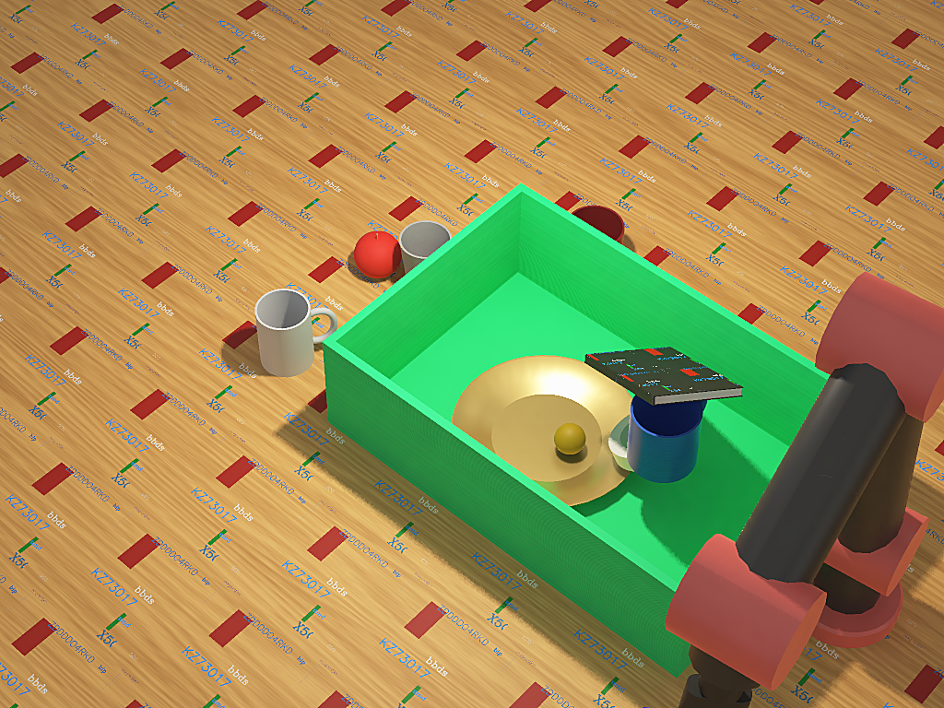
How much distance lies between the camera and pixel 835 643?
220.5 cm

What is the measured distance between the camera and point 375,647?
2.206m

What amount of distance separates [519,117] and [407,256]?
1.441 feet

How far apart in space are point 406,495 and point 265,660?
0.997 ft

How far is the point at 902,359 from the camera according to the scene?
5.508ft

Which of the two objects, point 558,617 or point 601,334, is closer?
point 558,617

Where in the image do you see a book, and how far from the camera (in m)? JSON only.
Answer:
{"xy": [663, 375], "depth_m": 2.234}

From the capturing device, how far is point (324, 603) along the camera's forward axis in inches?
88.46

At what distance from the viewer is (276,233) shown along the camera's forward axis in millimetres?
2668

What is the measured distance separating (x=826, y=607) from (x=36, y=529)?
1021 mm

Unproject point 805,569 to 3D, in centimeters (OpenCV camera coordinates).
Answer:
(31.7, 20.5, 168.5)

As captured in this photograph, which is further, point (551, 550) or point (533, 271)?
point (533, 271)

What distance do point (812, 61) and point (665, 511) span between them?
0.969m

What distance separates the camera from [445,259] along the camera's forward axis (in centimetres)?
242.4

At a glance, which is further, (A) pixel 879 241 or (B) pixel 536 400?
(A) pixel 879 241

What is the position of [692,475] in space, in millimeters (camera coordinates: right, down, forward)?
(297, 163, 2382)

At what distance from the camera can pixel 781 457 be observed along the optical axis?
2.403m

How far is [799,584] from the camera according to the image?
168.2cm
